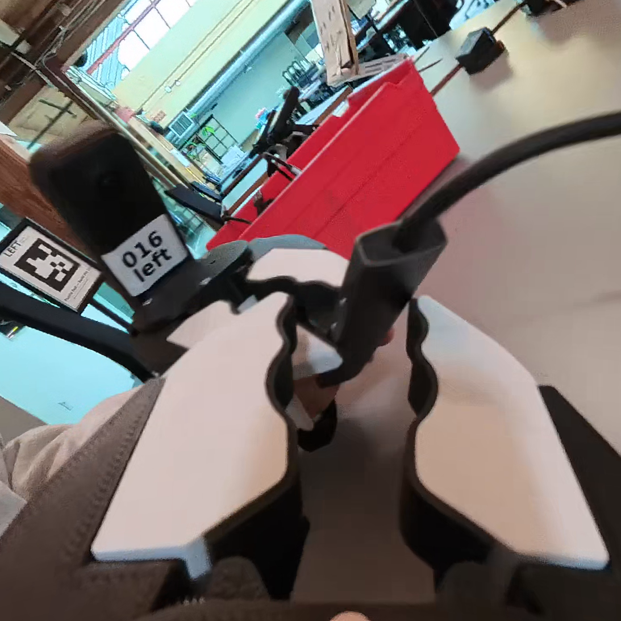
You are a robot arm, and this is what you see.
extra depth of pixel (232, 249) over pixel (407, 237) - 0.152 m
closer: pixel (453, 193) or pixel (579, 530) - Pixel (579, 530)
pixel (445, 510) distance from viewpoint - 0.066 m
